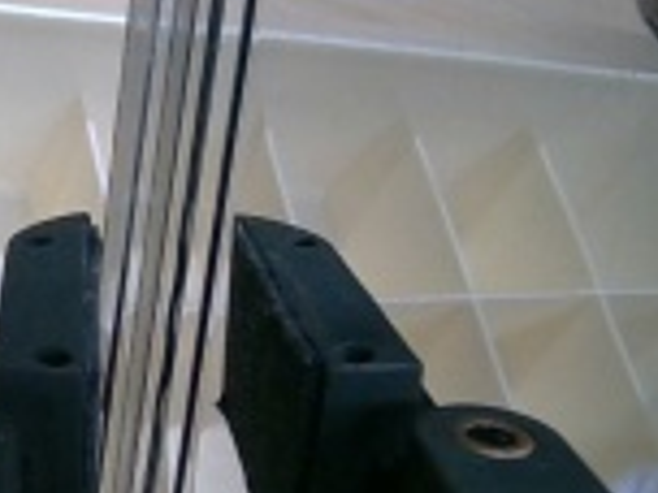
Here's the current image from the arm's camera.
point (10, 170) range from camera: 26.4 cm
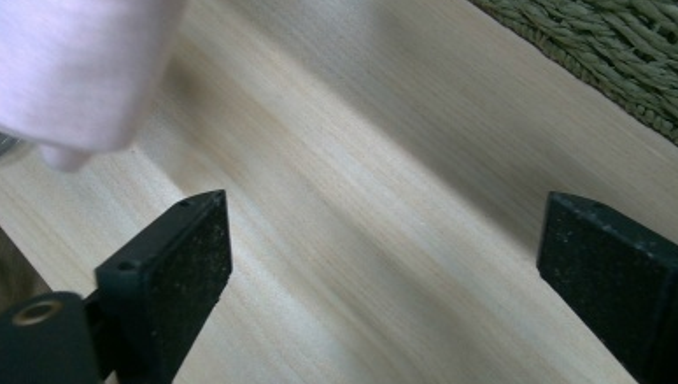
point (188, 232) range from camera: 7.5 cm
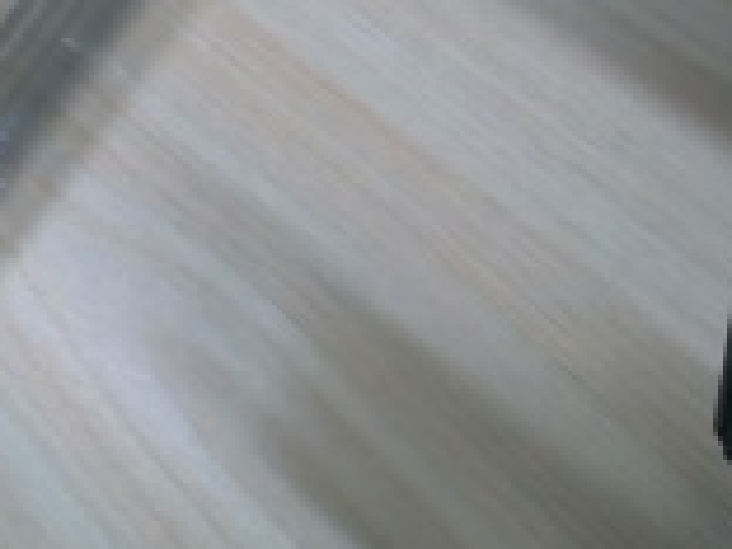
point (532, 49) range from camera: 13.4 cm
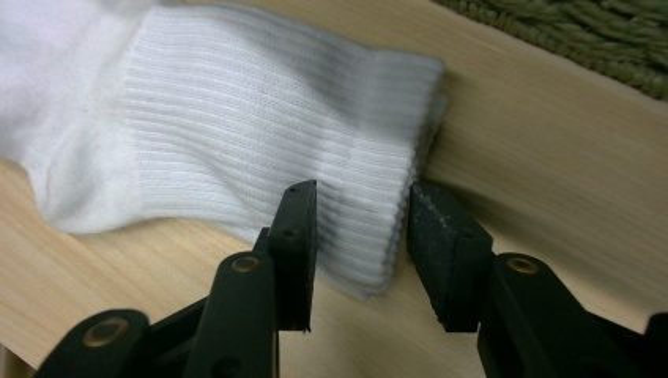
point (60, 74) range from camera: 13.2 cm
